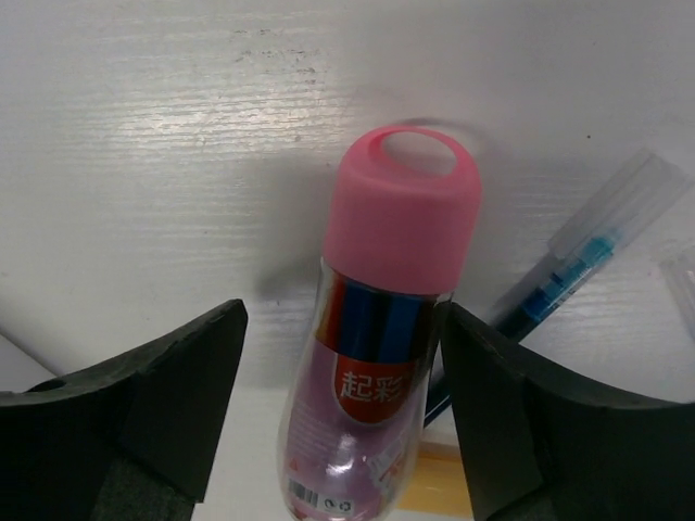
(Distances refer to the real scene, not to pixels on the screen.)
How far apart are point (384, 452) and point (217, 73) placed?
131mm

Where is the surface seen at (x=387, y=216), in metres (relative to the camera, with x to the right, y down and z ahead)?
(0.008, -0.011, 0.117)

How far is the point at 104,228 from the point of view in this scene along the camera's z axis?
0.156 metres

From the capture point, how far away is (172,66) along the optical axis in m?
0.136

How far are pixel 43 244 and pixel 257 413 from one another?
0.350ft

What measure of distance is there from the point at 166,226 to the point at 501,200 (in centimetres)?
11.9

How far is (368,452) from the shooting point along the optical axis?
0.130 meters

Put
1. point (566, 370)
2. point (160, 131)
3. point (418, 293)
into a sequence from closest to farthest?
point (566, 370), point (418, 293), point (160, 131)

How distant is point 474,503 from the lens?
0.109m

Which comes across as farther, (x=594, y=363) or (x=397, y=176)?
(x=594, y=363)

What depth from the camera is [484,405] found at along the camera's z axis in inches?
3.90

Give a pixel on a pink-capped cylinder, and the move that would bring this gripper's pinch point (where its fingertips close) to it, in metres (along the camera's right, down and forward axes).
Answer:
[380,358], offset (0.013, 0.010, -0.026)

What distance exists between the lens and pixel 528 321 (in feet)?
0.510

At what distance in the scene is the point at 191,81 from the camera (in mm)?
137

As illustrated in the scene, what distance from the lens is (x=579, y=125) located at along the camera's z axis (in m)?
0.137

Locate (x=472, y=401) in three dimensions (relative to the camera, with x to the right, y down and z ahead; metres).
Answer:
(0.030, 0.037, 0.109)

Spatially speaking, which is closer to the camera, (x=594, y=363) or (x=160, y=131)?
(x=160, y=131)

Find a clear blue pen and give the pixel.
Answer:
(586, 255)

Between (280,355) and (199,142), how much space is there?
0.282 feet
